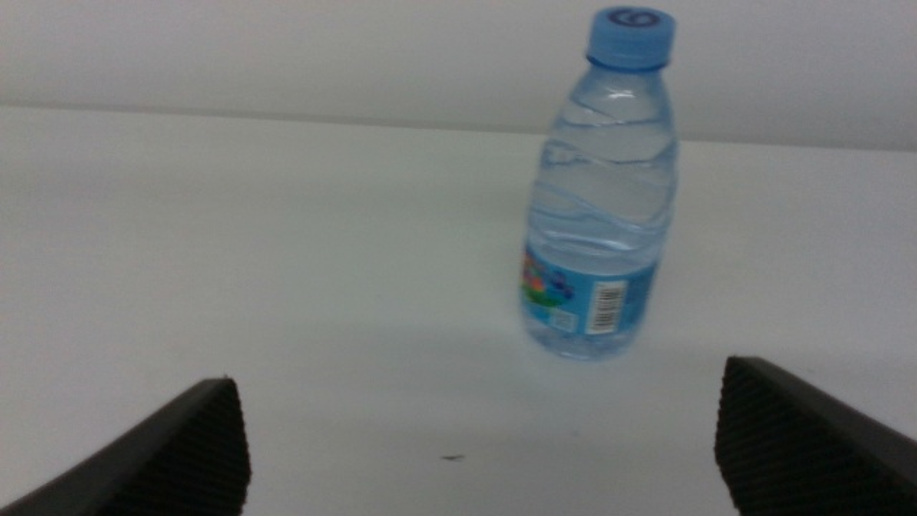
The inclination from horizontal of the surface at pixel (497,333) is 0°.
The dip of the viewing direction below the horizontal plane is 39°.
